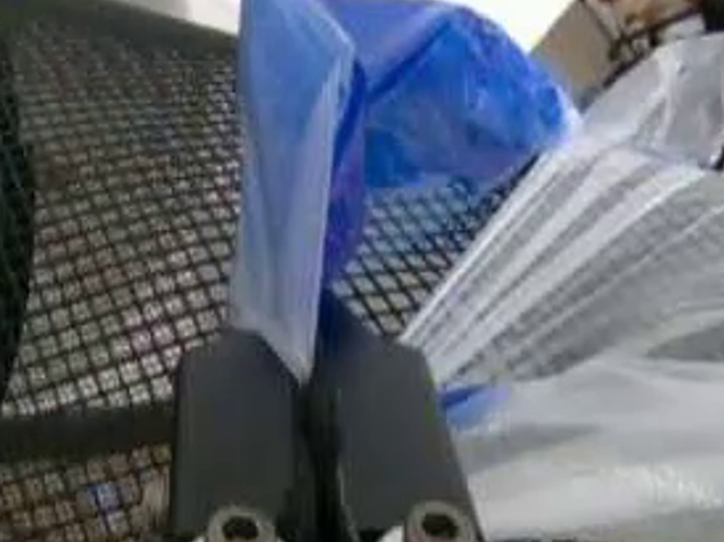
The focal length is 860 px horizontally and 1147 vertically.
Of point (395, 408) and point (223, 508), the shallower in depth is point (223, 508).
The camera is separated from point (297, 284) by 12cm.
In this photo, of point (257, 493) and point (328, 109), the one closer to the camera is point (257, 493).
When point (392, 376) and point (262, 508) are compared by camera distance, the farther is point (392, 376).
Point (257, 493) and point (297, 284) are 3cm apart.
